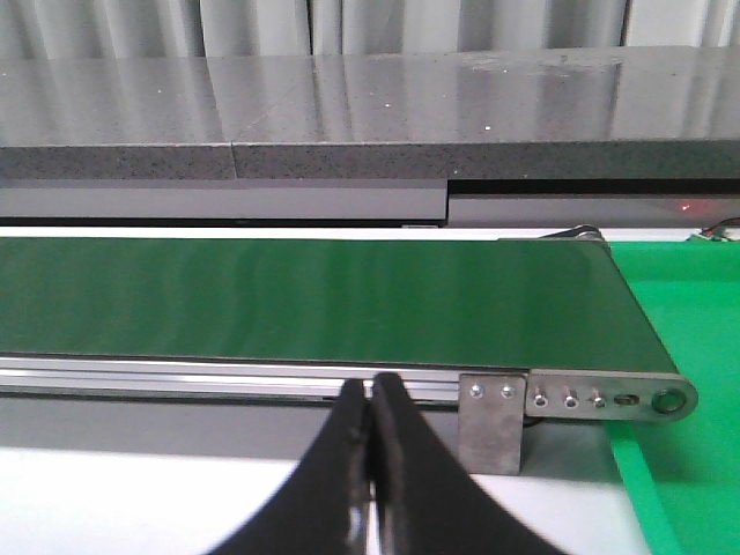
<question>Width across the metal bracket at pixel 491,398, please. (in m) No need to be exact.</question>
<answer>0.03 m</answer>
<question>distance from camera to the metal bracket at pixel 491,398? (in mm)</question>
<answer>298 mm</answer>
